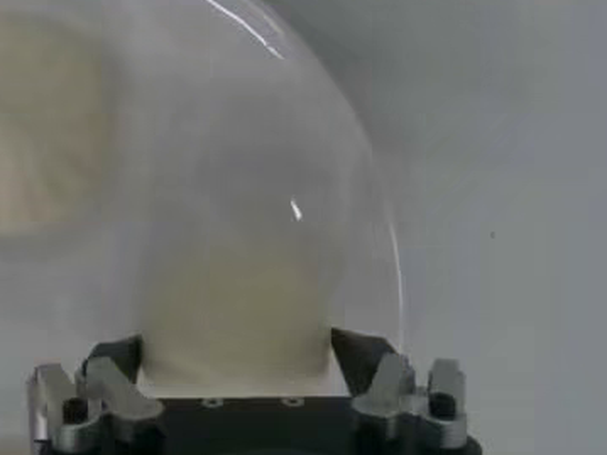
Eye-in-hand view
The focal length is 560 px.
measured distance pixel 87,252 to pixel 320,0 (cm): 15.2
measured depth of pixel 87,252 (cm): 23.4
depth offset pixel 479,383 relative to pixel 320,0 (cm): 5.2
